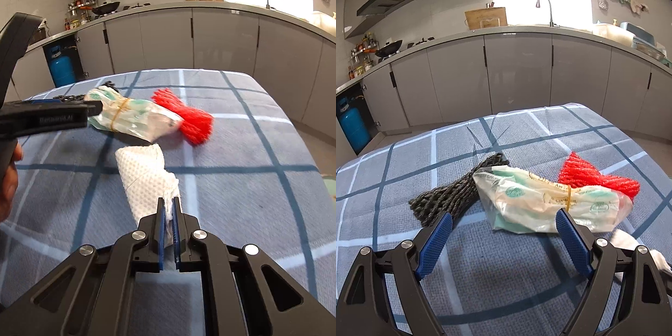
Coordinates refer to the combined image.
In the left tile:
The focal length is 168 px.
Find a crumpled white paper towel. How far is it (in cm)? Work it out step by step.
Location: (144, 178)
Endpoints: (128, 202), (178, 186)
Apparent span = √((178 - 128)² + (202 - 186)²) = 52 px
True span ≈ 4.4 cm
Depth = focal length × true span / apparent span = 168 × 4.4 / 52 = 14.2 cm
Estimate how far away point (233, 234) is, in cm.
12.3
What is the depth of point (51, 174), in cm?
18.2
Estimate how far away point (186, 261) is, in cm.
6.3
